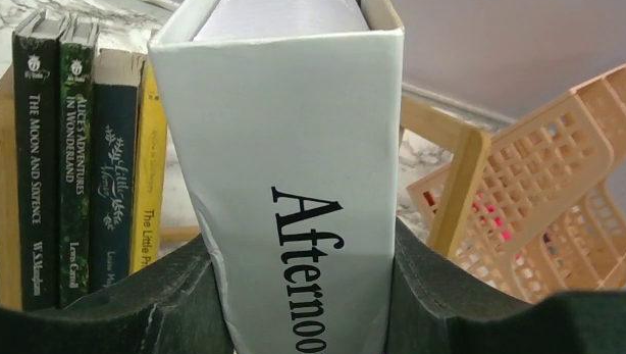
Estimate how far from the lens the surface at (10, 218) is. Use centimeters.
23.3cm
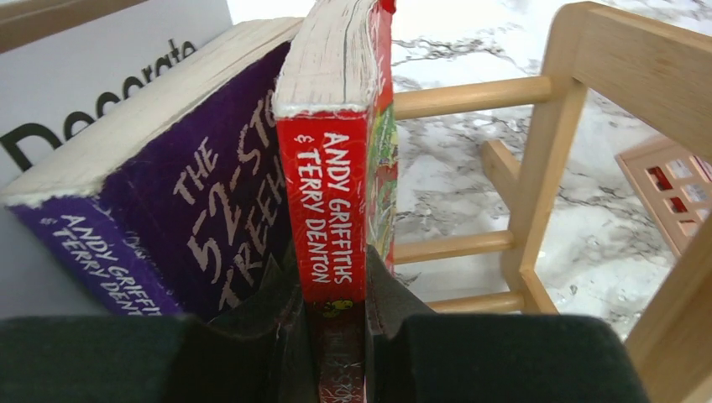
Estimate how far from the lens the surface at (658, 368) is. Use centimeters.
14.0cm
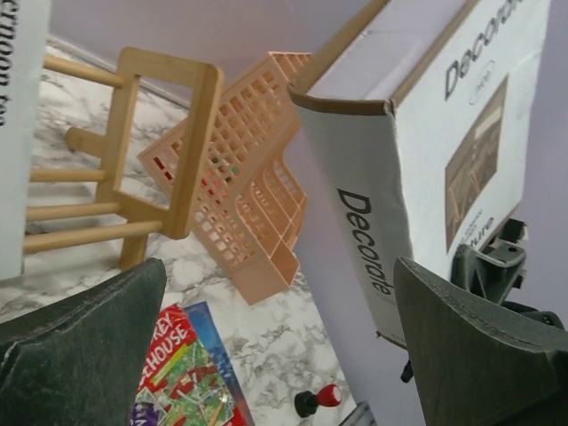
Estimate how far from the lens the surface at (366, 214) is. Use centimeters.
15.3cm
